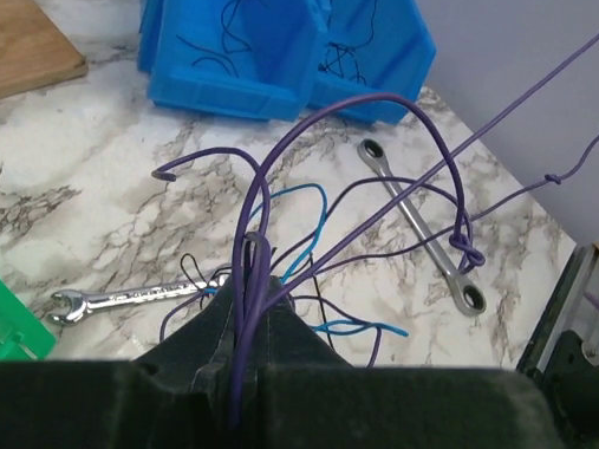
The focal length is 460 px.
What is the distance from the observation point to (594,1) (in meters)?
0.582

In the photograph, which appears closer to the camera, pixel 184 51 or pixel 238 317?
pixel 238 317

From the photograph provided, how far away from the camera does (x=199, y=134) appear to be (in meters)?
0.444

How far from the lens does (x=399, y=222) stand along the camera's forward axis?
20.53 inches

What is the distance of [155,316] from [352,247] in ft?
0.694

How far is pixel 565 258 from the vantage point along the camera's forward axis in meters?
0.656

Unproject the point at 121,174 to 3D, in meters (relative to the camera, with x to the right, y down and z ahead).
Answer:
(-0.149, -0.042, 0.379)

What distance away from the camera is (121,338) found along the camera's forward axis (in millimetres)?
313

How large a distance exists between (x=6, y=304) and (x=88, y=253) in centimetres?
10.4

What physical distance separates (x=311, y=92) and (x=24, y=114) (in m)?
0.279

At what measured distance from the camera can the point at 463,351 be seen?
0.469 meters

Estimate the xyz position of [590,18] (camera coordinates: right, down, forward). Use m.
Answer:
(0.361, -0.256, 0.592)

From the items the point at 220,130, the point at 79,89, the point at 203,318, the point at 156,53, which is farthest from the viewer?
the point at 220,130

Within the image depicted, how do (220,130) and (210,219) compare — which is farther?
(220,130)

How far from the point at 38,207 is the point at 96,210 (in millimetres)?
41

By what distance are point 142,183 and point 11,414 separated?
37.6 cm

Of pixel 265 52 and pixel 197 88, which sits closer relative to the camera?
pixel 197 88

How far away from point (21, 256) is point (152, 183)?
0.395ft

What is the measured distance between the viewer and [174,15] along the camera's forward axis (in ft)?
1.202

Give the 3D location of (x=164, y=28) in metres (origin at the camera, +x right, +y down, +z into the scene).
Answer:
(-0.109, -0.158, 0.368)

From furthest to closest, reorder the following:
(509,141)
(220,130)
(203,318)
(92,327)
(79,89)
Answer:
1. (509,141)
2. (220,130)
3. (79,89)
4. (92,327)
5. (203,318)

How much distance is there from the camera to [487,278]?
1.802 ft

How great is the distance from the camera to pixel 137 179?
0.384 m
